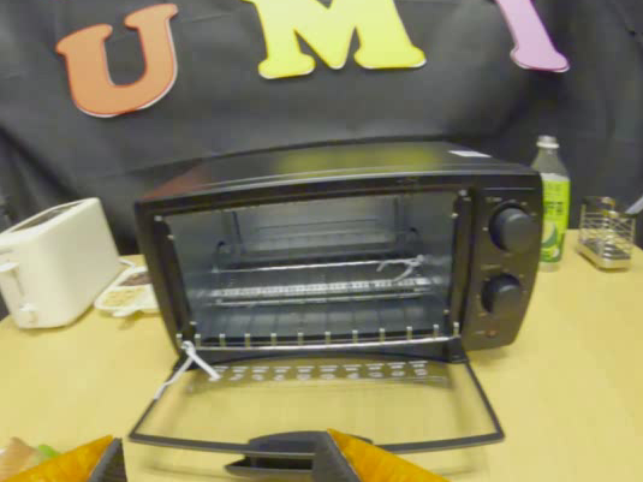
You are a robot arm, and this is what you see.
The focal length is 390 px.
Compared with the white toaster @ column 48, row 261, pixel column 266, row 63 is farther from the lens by 32.4 centimetres.
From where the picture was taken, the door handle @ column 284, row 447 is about 21.9 centimetres away.
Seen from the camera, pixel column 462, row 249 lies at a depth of 31.5 centimetres.
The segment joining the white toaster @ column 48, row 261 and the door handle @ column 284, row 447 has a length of 41.9 centimetres.
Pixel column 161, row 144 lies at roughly 78.2 centimetres from the camera.
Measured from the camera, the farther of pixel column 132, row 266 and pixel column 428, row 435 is pixel column 132, row 266.
